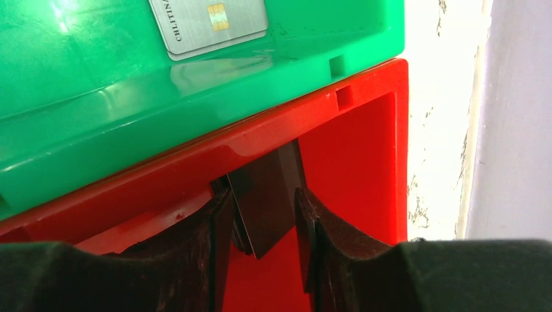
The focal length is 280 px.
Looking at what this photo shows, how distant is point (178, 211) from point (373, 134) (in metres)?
0.10

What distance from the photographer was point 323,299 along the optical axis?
7.6 centimetres

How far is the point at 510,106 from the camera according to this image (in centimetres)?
32.3

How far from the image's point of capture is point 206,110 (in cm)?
6.8

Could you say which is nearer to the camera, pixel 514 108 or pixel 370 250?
pixel 370 250

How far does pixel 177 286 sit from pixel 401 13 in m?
0.11

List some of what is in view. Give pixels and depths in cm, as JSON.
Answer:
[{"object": "red plastic bin", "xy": [351, 162], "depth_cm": 13.6}, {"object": "dark flat card", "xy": [286, 162], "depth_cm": 17.0}, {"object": "green plastic bin", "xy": [97, 130], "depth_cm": 5.7}]

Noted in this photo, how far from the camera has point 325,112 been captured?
8.7cm

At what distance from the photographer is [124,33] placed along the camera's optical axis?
4.57 inches

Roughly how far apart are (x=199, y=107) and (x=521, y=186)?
1.391 feet

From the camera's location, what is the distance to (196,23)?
5.05 inches

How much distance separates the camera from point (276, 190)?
0.17 meters

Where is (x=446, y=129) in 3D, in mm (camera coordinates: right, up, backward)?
(178, 30, -297)

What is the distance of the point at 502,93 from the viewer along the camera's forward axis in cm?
32.4

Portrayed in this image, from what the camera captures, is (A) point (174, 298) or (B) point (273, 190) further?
(B) point (273, 190)

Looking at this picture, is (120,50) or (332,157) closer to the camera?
(120,50)

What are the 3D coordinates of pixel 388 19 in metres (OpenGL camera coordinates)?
(0.038, 0.047, -0.095)

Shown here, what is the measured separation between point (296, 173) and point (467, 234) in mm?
372
